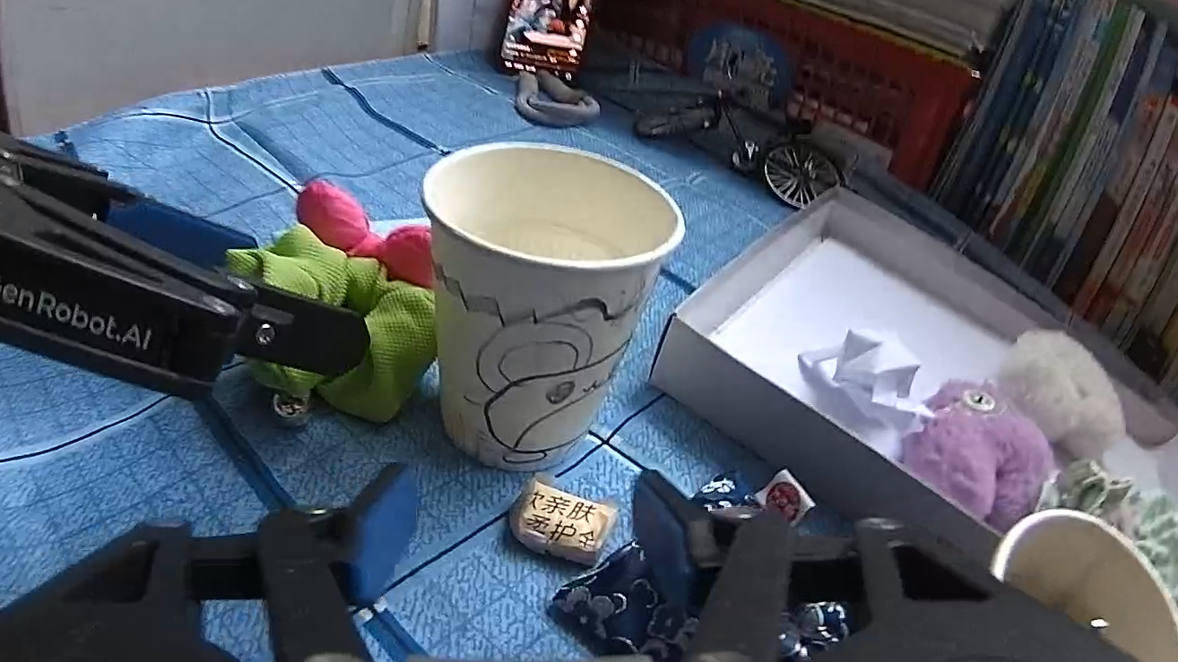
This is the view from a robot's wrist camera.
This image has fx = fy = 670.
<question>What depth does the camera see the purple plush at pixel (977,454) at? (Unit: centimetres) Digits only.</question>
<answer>22</answer>
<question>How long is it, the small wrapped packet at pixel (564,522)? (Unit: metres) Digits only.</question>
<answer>0.03</answer>
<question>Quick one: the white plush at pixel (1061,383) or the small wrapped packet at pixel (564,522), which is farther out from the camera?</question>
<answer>white plush</answer>
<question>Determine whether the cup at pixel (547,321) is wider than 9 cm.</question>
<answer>No</answer>
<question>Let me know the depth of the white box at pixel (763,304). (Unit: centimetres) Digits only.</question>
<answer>33</answer>
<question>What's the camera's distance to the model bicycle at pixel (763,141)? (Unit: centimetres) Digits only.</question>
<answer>49</answer>
